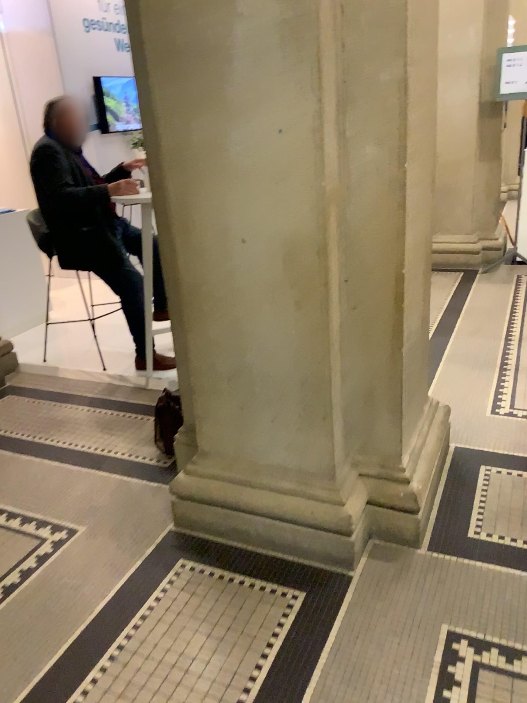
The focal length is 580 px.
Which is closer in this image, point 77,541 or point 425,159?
point 425,159

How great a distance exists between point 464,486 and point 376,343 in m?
0.84

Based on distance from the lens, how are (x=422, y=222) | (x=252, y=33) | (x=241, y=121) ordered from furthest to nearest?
(x=422, y=222) > (x=241, y=121) > (x=252, y=33)

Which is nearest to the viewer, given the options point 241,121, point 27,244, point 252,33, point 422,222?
point 252,33

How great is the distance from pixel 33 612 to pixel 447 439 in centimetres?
174

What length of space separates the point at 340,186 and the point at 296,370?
59 centimetres

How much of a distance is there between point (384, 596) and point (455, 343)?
222 centimetres

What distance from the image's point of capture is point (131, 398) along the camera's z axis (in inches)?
132

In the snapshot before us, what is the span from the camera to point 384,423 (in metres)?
2.02

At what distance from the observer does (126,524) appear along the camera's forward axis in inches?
90.7

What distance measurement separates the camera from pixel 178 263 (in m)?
1.95

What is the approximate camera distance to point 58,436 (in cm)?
301

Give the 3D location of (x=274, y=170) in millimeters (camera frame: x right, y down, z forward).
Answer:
(28, -512, 1668)

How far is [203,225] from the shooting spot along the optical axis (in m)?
1.83

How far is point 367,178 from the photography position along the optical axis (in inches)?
68.6

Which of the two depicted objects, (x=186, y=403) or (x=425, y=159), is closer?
(x=425, y=159)

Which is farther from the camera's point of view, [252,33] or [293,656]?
[293,656]

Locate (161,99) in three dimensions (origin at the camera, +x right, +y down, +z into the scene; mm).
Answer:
(-305, -745, 1736)

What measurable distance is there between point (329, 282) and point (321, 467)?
0.64m

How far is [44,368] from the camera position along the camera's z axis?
12.6 ft

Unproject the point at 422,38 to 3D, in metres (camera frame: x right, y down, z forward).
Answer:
(0.47, -0.92, 1.72)

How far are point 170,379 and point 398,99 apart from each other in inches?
88.6

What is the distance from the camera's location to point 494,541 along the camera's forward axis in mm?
2053
